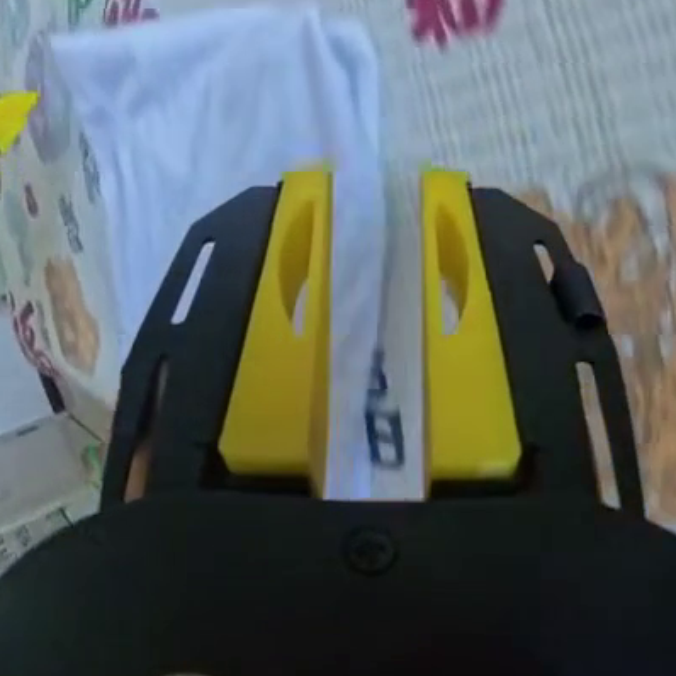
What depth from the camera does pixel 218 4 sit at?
0.771 ft

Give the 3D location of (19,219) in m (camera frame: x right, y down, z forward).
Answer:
(-0.540, -0.159, 0.693)

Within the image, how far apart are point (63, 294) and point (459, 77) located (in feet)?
2.103

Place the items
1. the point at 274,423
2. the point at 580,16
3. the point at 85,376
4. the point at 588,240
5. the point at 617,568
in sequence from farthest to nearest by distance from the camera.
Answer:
1. the point at 85,376
2. the point at 588,240
3. the point at 580,16
4. the point at 274,423
5. the point at 617,568

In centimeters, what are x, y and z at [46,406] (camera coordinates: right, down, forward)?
(-195.1, 57.5, 299.3)

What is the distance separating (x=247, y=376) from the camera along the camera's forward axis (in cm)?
7.7

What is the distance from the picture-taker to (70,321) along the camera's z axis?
638 mm

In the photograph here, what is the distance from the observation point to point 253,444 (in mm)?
71

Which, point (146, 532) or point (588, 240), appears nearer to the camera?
point (146, 532)

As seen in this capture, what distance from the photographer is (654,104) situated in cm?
12.6

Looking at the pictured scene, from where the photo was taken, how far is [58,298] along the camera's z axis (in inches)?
25.66

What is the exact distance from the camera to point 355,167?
0.701 feet

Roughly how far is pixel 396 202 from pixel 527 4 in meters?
0.107

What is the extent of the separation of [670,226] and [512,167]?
0.066 metres

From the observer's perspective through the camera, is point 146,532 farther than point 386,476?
No

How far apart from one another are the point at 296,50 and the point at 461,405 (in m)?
0.207

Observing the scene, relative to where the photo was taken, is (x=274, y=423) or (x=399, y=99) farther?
(x=399, y=99)

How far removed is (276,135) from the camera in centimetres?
23.4

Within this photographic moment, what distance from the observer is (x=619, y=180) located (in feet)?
0.482

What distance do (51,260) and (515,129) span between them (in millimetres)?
668

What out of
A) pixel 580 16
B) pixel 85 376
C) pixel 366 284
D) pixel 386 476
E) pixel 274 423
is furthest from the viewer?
pixel 85 376

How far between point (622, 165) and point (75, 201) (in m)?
0.540

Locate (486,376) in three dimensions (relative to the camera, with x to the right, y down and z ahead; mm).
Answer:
(23, 7, 74)
